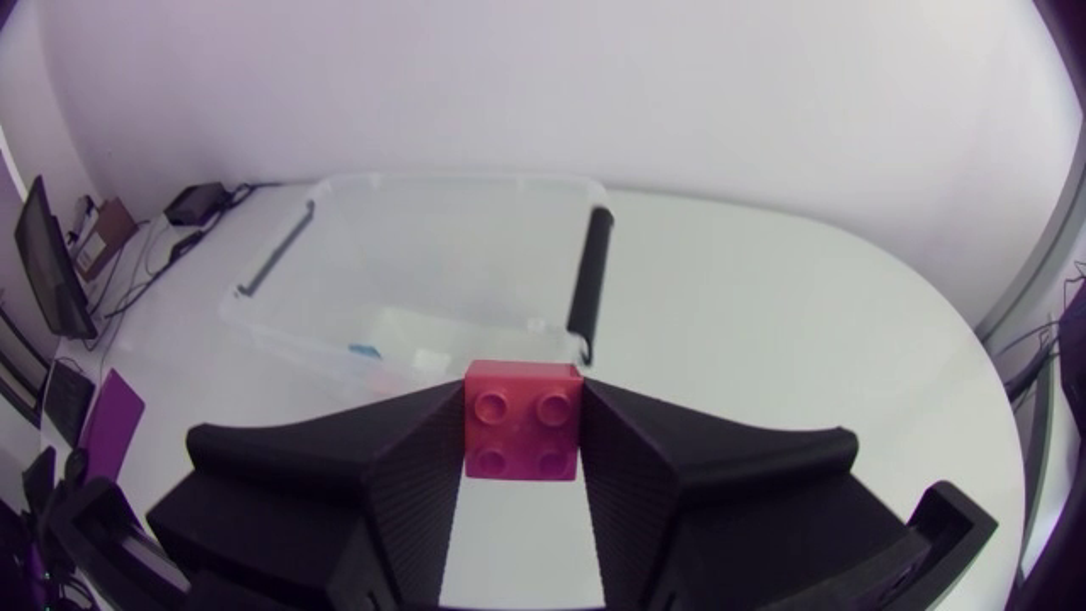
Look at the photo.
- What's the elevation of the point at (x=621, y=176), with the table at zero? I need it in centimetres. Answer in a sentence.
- Its height is 1.8 cm.
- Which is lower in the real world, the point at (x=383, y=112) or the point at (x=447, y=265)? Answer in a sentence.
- The point at (x=447, y=265) is lower.
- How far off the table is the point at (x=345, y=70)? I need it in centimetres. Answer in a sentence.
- It's 22.6 cm up.
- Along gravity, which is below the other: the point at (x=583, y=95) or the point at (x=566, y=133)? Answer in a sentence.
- The point at (x=566, y=133) is lower.
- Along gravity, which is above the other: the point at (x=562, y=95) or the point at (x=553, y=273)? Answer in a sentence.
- It's the point at (x=562, y=95).
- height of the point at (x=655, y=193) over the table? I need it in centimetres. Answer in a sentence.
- Its height is 0.0 cm.
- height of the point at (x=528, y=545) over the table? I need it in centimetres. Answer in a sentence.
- Its height is 0.0 cm.
